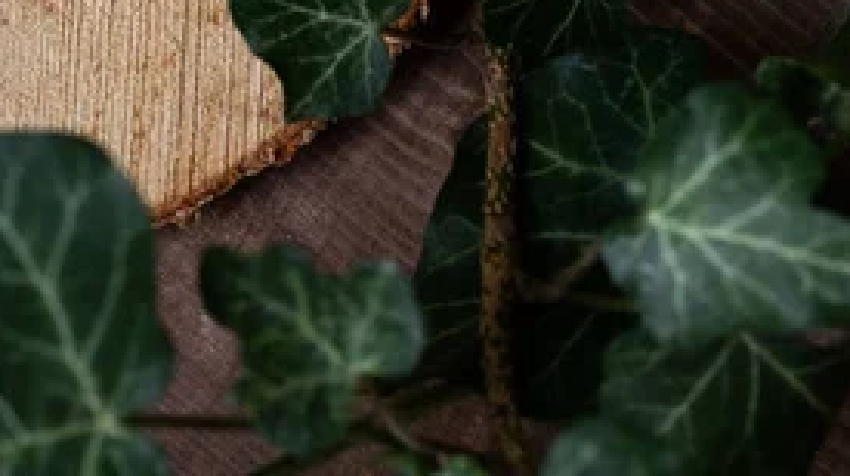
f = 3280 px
> Is the spot at (718, 122) in front of the spot at (103, 54), as seen from the camera?
yes
> What's the depth of the ivy leaf at pixel (554, 208) in this frame? [mm]
477
> Where along the depth axis is the spot at (514, 196), counting from the camera? [mm]
479
> What distance separates the spot at (666, 208) from the camera? [mm]
421
> What's the 3D distance the ivy leaf at pixel (554, 208) to the spot at (666, 208)? [mm]
57
